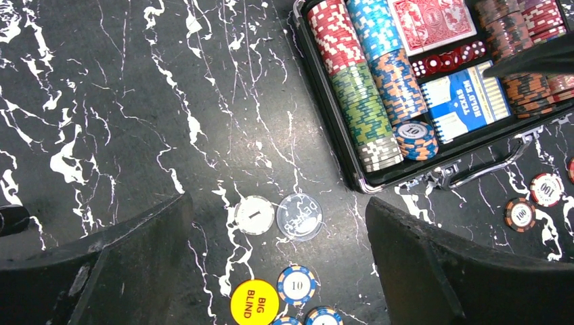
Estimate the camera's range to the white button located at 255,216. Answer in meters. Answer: 0.297 m
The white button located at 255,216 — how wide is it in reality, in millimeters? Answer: 40 mm
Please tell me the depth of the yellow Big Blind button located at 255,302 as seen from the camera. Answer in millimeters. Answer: 295 mm
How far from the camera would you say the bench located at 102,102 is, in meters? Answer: 0.288 m
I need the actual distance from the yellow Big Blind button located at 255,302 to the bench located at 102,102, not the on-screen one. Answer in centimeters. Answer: 25.2 cm
